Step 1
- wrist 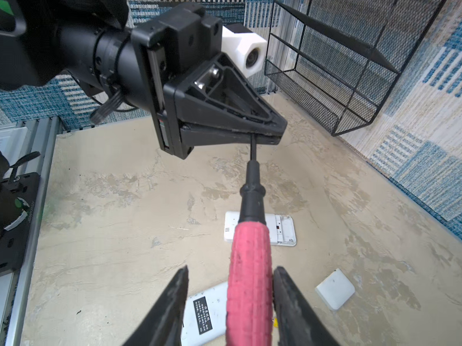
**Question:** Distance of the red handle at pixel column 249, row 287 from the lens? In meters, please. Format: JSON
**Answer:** {"result_m": 0.081}

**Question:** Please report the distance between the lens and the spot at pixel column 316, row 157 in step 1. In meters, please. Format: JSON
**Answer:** {"result_m": 0.511}

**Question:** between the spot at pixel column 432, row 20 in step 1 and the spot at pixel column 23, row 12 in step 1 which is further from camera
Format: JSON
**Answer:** {"result": "spot at pixel column 432, row 20 in step 1"}

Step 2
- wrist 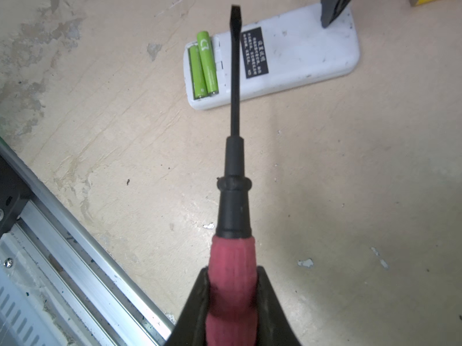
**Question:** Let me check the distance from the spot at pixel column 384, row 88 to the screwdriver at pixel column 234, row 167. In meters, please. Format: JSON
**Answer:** {"result_m": 0.136}

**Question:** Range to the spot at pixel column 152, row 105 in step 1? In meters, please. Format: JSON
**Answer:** {"result_m": 0.145}

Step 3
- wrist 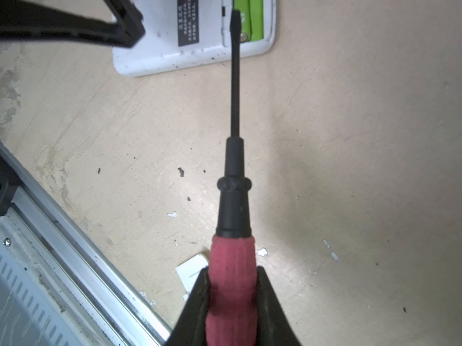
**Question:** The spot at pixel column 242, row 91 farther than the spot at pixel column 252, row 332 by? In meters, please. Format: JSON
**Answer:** {"result_m": 0.075}

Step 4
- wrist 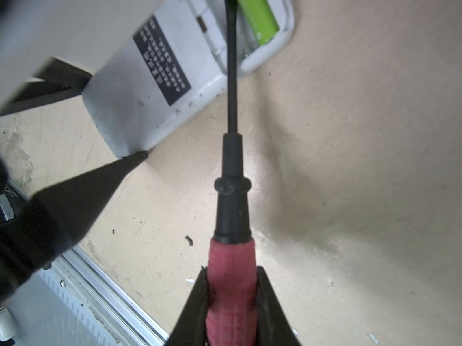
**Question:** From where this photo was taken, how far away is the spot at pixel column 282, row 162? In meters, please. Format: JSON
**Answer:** {"result_m": 0.104}

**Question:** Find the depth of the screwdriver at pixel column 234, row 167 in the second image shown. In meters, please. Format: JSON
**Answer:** {"result_m": 0.091}

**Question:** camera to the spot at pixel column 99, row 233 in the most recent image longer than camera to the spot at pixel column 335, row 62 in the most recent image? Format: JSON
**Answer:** {"result": true}

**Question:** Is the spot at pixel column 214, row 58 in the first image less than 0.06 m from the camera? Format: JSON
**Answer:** {"result": false}

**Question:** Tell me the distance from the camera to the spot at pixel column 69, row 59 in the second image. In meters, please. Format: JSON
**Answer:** {"result_m": 0.217}

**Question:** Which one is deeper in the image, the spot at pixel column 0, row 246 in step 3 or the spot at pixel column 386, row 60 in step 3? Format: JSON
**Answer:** {"result": "spot at pixel column 0, row 246 in step 3"}

